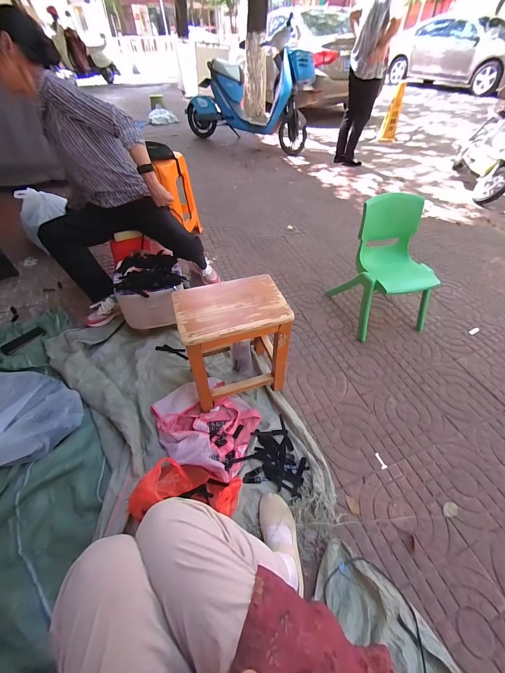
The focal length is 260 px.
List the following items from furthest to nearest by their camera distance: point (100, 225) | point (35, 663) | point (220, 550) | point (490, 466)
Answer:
point (100, 225) → point (490, 466) → point (35, 663) → point (220, 550)

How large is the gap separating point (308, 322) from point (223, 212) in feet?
3.770

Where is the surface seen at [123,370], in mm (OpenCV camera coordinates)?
(-481, 126, 984)

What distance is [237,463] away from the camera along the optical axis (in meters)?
0.806

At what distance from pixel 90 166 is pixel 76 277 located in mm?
441

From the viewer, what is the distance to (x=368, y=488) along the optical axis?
0.787 meters

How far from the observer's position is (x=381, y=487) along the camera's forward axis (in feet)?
2.585

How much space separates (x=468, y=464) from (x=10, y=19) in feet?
7.187

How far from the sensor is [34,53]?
0.978m

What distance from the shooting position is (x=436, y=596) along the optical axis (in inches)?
25.09

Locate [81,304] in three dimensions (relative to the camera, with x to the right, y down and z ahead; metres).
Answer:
(-0.807, -0.152, 1.248)

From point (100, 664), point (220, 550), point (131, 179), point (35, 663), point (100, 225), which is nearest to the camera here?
point (100, 664)

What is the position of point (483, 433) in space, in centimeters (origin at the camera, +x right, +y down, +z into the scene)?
(78.3, 32.9, 89.4)

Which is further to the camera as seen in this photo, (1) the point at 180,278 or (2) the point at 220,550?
(1) the point at 180,278

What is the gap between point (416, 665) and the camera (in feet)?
1.816

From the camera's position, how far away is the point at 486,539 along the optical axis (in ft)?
2.313

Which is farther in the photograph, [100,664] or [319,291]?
[319,291]

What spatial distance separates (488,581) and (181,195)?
184.0 cm

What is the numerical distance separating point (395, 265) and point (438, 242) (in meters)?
0.872

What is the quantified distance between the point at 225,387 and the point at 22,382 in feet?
2.048

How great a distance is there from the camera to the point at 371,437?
2.901 ft

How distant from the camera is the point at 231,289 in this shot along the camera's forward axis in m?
0.810

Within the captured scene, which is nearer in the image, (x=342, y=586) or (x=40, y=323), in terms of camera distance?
(x=342, y=586)
